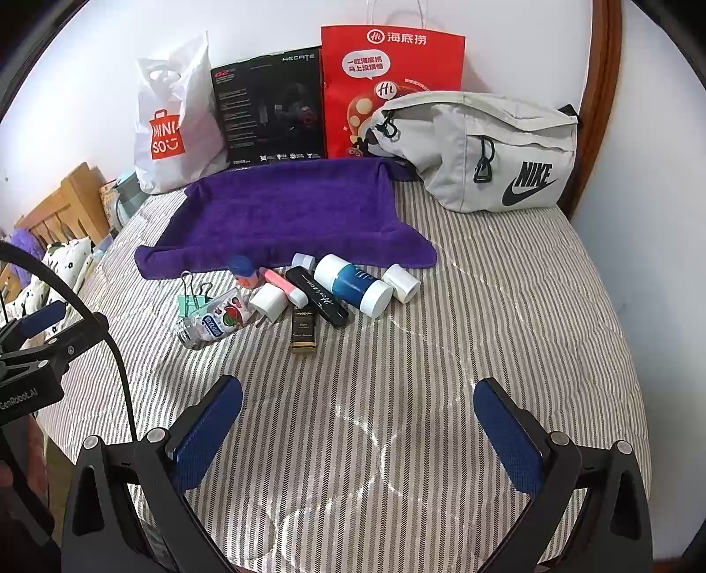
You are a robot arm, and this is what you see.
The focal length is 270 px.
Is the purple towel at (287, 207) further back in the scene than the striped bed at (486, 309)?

yep

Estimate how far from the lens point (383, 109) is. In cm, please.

approximately 32.0 cm

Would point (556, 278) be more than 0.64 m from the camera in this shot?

nope

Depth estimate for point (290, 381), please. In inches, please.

approximately 9.0 in

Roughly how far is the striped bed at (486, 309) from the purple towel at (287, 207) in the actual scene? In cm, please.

approximately 30.4 cm

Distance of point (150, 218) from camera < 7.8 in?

nope

